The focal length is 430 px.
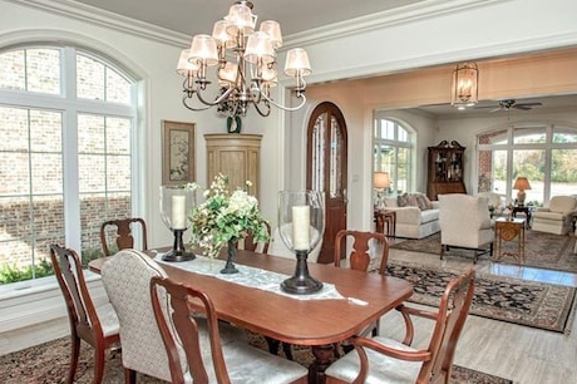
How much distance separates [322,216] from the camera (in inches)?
91.9

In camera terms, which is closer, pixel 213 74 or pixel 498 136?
pixel 213 74

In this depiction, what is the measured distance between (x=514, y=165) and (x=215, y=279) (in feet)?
34.4

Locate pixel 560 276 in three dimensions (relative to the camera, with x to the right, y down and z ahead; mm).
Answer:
(3564, 1110, 5363)

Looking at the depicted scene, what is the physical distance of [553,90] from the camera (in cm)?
541

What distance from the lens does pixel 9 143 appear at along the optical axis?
3.95 metres

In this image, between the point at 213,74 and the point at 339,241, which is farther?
the point at 213,74

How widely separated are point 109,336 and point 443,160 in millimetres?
10229

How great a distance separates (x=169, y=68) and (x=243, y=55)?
2533 mm

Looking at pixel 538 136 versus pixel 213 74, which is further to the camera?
pixel 538 136

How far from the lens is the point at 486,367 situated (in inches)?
114

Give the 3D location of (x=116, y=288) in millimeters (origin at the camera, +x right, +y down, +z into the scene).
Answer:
(-790, 445, 2018)

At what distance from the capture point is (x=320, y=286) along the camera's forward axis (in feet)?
7.43

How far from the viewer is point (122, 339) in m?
2.14

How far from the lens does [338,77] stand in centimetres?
447

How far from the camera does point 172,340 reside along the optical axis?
184 centimetres

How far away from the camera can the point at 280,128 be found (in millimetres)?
5091

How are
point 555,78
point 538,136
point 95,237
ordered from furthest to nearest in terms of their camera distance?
point 538,136
point 555,78
point 95,237

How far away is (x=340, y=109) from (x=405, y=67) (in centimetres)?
236

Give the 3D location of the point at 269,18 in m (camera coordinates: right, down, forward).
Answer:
(-0.17, -1.65, 4.22)

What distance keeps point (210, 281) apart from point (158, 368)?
23.3 inches

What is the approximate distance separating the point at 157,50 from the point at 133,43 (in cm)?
27

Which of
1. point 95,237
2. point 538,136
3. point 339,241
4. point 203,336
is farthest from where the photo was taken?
point 538,136
